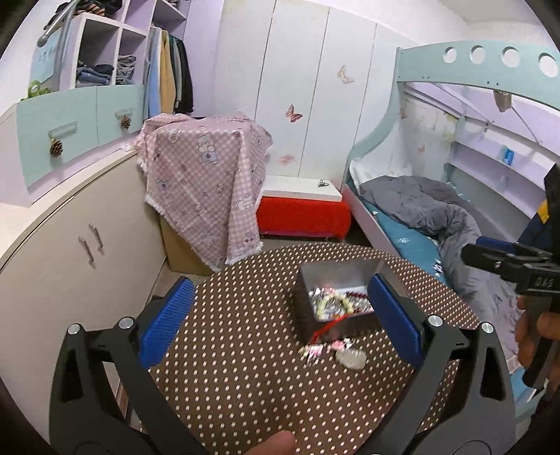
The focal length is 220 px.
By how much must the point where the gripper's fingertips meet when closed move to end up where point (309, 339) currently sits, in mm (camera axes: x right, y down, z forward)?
(35, 116, 102)

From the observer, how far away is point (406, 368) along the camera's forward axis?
204mm

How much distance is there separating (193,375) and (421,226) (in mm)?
1282

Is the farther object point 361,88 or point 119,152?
point 361,88

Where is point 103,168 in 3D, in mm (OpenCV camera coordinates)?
(-594, -159, 530)

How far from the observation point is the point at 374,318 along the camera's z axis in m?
0.231

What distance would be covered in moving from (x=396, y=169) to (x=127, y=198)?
1946 mm

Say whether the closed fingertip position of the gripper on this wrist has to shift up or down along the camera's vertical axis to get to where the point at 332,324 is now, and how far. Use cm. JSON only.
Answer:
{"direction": "down", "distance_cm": 8.4}

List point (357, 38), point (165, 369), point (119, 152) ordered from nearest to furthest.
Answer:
1. point (165, 369)
2. point (119, 152)
3. point (357, 38)

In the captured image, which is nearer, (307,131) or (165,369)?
(165,369)

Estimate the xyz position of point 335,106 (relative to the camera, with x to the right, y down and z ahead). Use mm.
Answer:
(406, -818, 1431)

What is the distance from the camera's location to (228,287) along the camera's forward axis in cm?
31.2

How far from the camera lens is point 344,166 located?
168.0cm

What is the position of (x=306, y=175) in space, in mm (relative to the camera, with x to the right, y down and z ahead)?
(203, -326, 1700)

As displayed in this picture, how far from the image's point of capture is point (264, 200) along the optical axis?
1394 mm

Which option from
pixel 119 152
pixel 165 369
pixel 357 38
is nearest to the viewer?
pixel 165 369

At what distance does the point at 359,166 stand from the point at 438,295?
140.5 centimetres

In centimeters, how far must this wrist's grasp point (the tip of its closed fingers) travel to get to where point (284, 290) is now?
20.8

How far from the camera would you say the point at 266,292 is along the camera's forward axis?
31.6cm

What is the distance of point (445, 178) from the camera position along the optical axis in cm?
176.9

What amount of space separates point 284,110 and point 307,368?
1542mm

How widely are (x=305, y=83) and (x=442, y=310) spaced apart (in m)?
1.538

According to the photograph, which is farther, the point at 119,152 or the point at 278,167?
the point at 278,167

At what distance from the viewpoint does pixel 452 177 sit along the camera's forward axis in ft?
5.543

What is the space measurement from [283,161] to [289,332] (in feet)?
4.879

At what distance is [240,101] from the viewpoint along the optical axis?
1364mm

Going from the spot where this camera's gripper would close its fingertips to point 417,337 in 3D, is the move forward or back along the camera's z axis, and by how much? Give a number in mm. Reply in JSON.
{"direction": "back", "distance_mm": 73}
